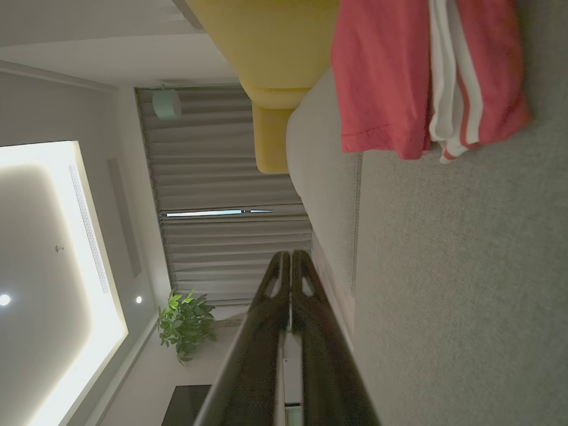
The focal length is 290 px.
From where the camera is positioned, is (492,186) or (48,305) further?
(48,305)

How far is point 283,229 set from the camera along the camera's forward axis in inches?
154.19

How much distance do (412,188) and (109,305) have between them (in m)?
3.736

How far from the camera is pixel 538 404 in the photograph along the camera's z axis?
0.387 feet

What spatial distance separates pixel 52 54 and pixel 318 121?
2008mm

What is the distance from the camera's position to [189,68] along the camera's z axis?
97.77 inches

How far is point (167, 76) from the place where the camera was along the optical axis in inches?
111.76

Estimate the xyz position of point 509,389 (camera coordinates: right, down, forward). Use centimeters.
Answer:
(11.3, 8.8, 13.4)

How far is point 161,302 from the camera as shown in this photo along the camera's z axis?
4.145 metres

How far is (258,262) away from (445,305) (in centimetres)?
393.6

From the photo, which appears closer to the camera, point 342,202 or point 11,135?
point 342,202

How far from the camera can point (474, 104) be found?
144mm

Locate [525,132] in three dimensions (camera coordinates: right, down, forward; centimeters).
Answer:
(10.9, -3.6, 13.0)

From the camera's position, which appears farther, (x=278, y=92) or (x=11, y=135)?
(x=11, y=135)

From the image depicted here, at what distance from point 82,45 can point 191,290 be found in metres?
3.226

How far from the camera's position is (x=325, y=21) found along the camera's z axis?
1.795 ft

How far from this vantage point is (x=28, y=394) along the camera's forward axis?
6.992 ft

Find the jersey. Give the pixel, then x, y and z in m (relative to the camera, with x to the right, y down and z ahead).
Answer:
(382, 77), at (0.068, -0.093, 0.206)
